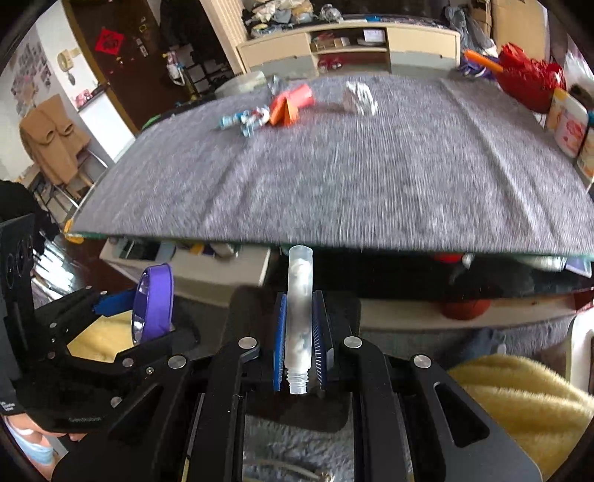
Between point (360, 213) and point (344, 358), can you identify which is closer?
point (344, 358)

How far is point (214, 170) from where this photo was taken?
26.0cm

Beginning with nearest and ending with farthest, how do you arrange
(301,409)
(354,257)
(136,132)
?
1. (301,409)
2. (354,257)
3. (136,132)

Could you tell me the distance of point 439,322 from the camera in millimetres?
371

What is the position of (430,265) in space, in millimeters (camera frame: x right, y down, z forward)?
(201, 33, 302)

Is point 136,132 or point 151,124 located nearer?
point 151,124

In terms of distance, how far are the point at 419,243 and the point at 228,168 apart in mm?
215

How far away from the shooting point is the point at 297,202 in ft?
0.633

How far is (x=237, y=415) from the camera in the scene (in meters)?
0.050

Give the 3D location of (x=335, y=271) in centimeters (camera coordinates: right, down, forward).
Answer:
(5.9, 4.1, 33.5)

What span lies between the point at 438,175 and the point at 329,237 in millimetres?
121

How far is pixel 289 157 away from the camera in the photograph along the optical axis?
0.768 ft

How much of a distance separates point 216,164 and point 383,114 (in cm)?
22.7

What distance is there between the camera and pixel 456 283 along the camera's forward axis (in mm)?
277

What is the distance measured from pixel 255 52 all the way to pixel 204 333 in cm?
164.2

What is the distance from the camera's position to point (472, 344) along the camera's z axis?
0.350 meters

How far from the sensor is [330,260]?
1.138ft

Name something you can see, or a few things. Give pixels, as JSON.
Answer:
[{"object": "cabinet", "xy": [349, 46]}, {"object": "yellow fluffy blanket", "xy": [520, 400]}, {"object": "clear plastic tube", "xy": [300, 315]}]
